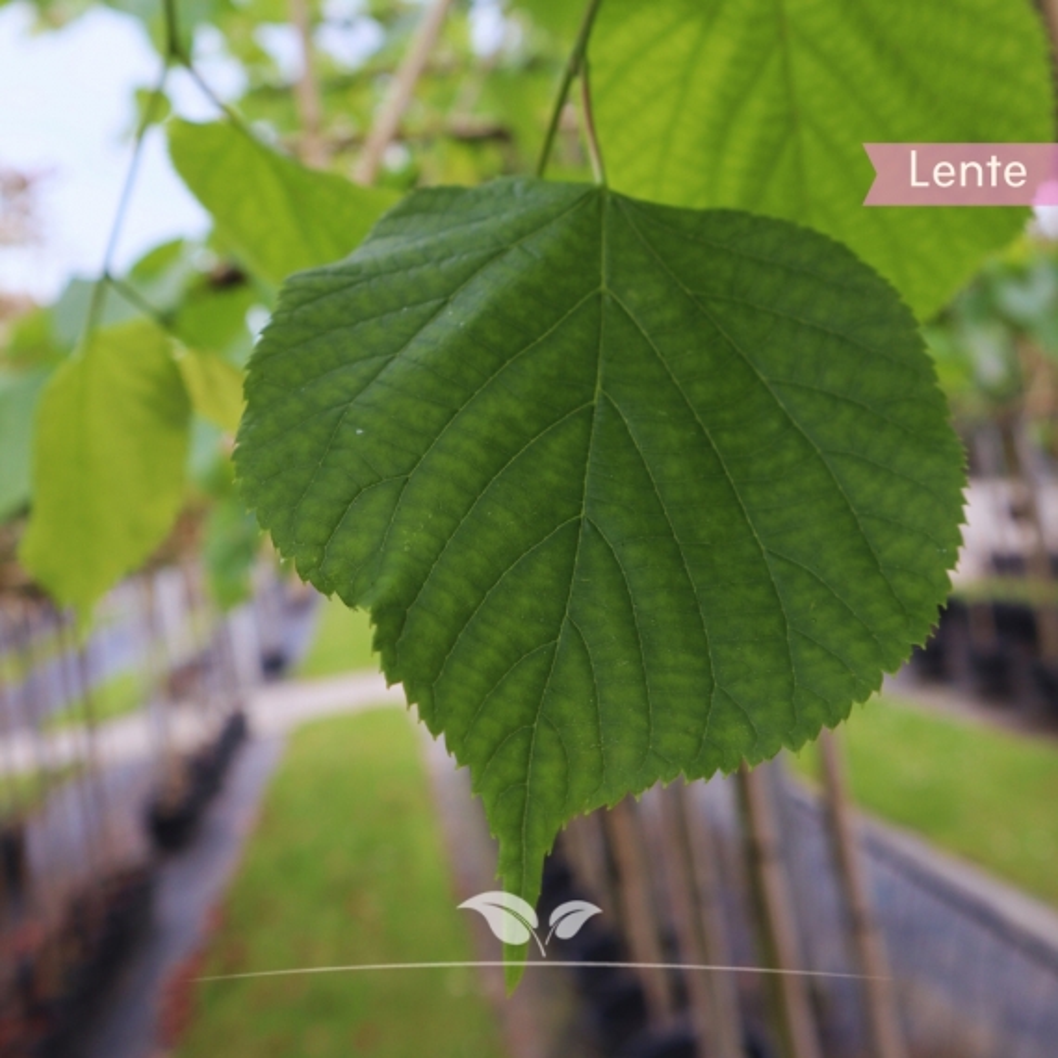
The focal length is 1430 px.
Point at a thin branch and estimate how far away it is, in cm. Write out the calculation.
Position in the image: (123, 205)
Edges: (86, 342), (167, 56)
Apparent size = √((167 − 86)² + (342 − 56)²) = 297 px
Actual size ≈ 6.1 cm
Depth = focal length × actual size ÷ apparent size = 1430 × 6.1 ÷ 297 = 29.4 cm
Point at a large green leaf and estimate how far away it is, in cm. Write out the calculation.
Position in the image: (604, 481)
Edges: (253, 375), (943, 587)
Apparent size = √((943 − 253)² + (587 − 375)²) = 722 px
Actual size ≈ 10.1 cm
Depth = focal length × actual size ÷ apparent size = 1430 × 10.1 ÷ 722 = 20.0 cm
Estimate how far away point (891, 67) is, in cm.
24.9
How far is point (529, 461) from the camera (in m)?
0.200
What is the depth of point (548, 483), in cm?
19.8
